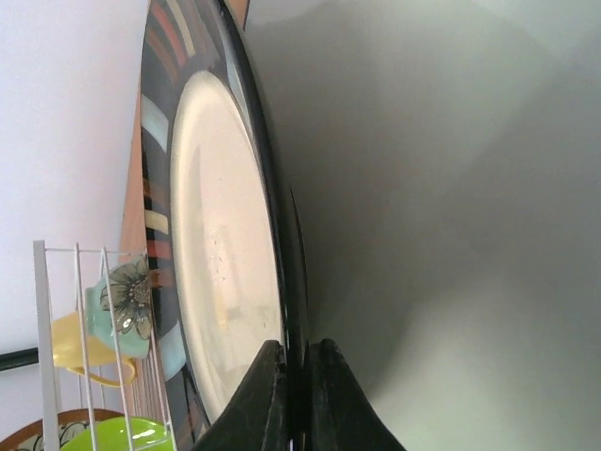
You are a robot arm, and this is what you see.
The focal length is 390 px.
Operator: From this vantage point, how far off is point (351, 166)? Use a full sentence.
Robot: The distance from the camera to point (351, 166) is 143 mm.
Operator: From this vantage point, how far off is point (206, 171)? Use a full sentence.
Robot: The distance from the camera to point (206, 171) is 196 mm.
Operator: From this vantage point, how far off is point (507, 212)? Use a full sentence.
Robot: The distance from the camera to point (507, 212) is 94 mm.
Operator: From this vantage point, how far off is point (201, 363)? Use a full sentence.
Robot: The distance from the camera to point (201, 363) is 210 mm.
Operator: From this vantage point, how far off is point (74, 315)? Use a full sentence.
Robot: The distance from the camera to point (74, 315) is 497 mm.
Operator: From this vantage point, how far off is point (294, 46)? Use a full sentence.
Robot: The distance from the camera to point (294, 46) is 173 mm.
